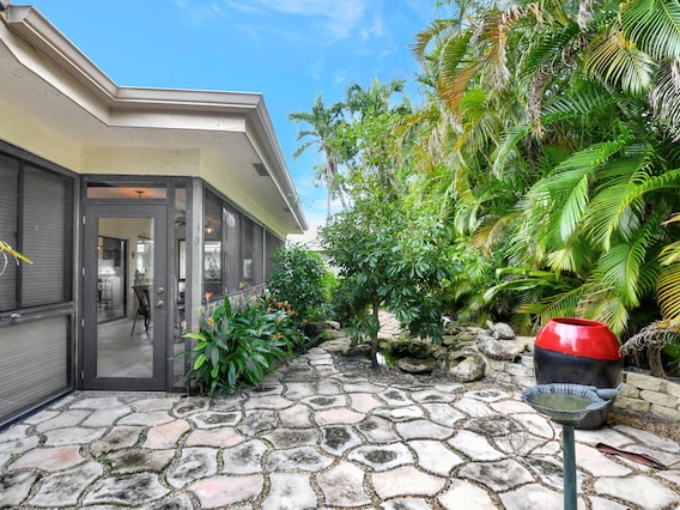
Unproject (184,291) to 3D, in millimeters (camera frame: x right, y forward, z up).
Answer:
(-1871, 4288, -441)

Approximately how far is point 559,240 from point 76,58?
182 inches

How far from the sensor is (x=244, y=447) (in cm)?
298

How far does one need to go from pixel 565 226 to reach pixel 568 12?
93.1 inches

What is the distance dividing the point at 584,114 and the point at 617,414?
10.3ft

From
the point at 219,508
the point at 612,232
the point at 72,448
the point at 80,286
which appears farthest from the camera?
the point at 80,286

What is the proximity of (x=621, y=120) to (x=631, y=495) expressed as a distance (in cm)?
360

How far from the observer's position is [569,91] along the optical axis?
397cm

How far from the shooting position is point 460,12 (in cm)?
525

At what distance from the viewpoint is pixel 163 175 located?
165 inches

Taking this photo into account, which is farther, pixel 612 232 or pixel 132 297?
pixel 132 297

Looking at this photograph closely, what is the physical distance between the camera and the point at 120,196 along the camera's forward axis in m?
4.19

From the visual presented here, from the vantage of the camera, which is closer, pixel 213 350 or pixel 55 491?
pixel 55 491

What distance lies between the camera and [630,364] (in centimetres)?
410

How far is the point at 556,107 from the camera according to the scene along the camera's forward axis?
3978mm

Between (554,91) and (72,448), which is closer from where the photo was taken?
(72,448)

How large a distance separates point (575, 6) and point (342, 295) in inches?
167

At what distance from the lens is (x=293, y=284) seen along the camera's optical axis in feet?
21.0

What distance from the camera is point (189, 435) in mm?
3182

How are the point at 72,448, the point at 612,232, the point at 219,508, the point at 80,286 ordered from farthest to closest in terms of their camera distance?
the point at 80,286
the point at 612,232
the point at 72,448
the point at 219,508

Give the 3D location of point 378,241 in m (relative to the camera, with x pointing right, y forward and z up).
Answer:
(0.52, 4.87, 0.19)

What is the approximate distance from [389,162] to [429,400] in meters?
4.54

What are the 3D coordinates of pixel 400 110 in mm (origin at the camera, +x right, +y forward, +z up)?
(1972, 11779, 4723)
